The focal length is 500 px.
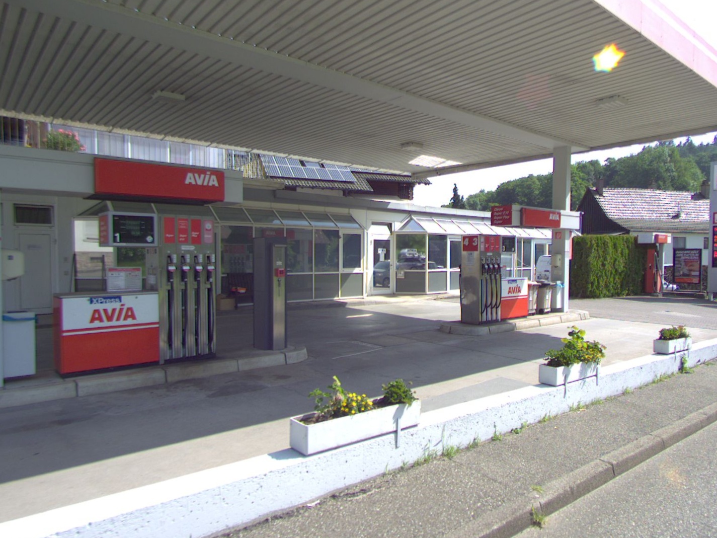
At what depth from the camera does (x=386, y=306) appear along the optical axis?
16075mm

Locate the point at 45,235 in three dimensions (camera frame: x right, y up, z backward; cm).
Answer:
(-772, 80, -1240)

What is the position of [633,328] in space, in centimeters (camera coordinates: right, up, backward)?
(634, -132, -1142)

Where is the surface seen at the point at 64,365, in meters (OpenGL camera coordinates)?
(-3.44, -1.09, -5.88)

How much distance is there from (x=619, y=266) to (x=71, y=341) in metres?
21.2

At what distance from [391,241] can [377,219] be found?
1.07m

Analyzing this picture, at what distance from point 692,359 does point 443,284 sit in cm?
1269

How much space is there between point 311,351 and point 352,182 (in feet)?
78.5

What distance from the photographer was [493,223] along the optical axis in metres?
12.0

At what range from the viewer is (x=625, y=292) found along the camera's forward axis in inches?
860

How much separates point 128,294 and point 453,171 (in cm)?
1348

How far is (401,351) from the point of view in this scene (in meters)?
8.57

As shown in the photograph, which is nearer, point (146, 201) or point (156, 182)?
point (156, 182)

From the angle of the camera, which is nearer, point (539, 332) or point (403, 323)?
point (539, 332)

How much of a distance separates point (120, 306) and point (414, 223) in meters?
14.5

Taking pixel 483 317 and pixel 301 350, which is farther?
pixel 483 317

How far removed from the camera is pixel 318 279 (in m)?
16.3

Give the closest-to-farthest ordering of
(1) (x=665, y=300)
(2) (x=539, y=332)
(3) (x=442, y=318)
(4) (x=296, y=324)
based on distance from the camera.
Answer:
(2) (x=539, y=332) < (4) (x=296, y=324) < (3) (x=442, y=318) < (1) (x=665, y=300)

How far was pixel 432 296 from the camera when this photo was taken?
1896 centimetres

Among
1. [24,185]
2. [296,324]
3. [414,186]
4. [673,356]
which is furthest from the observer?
[414,186]

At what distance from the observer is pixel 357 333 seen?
10505 mm

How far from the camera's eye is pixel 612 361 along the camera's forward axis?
308 inches

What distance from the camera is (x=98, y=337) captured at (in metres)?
6.16
